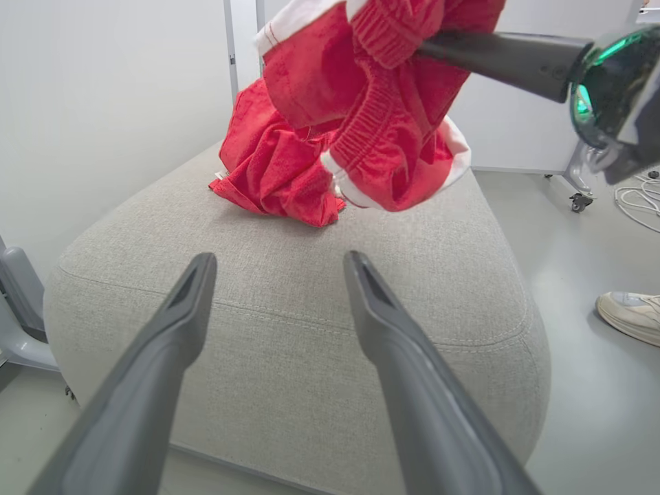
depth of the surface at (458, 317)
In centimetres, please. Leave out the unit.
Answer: 29.6
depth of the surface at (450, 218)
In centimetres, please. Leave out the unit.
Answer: 40.3
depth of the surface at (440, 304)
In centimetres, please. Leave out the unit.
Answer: 30.1
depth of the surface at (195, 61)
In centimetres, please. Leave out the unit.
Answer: 104.6
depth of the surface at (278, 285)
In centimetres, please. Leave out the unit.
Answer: 31.2
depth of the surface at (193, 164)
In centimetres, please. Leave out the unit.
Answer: 57.7
